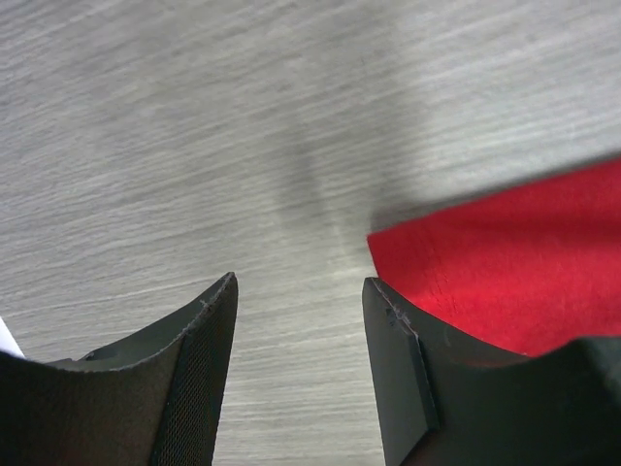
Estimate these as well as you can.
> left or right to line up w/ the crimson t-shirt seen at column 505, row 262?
right
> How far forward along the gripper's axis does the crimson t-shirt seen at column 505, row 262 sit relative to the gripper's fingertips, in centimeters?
1.5 cm
